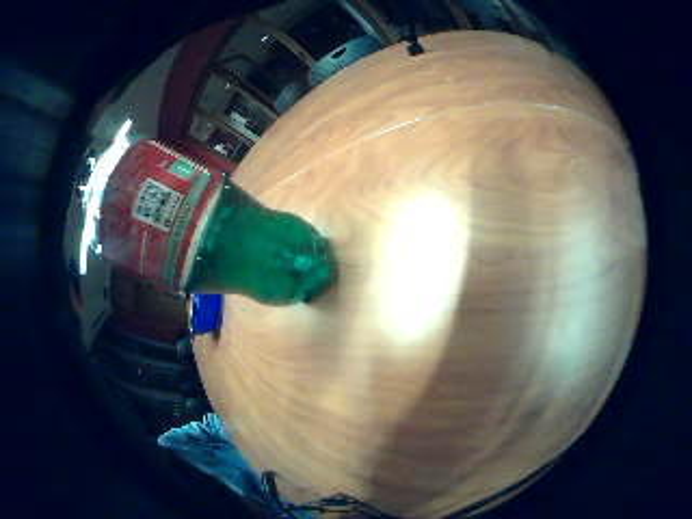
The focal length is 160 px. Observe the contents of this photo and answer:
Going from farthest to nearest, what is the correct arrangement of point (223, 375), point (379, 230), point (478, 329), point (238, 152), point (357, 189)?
1. point (238, 152)
2. point (223, 375)
3. point (357, 189)
4. point (379, 230)
5. point (478, 329)

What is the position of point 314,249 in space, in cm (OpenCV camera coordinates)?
(-2.4, 0.0, 10.8)

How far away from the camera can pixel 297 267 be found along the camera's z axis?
97 millimetres

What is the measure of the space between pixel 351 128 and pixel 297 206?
0.380 ft

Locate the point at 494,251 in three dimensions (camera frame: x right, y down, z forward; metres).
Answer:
(0.067, 0.001, 0.061)

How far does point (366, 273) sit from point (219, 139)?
13.993ft

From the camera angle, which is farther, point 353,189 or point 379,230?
point 353,189

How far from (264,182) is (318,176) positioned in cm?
20.9

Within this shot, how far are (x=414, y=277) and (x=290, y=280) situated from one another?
7.1 centimetres

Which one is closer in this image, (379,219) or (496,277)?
(496,277)

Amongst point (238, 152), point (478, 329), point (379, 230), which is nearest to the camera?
point (478, 329)

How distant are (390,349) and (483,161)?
12.0 cm

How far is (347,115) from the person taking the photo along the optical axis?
18.9 cm

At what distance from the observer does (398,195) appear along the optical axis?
10.3 cm

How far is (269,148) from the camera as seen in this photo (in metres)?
0.434

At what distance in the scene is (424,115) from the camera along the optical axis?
106 millimetres

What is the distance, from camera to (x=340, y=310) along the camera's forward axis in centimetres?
10.4

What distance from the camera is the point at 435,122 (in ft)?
0.322

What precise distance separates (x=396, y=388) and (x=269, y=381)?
0.463 feet

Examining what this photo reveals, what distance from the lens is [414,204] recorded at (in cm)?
9.4

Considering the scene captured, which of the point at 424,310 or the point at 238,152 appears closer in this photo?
the point at 424,310

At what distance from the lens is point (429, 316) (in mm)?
72

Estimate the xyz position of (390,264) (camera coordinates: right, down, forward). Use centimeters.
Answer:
(2.3, 0.9, 9.3)
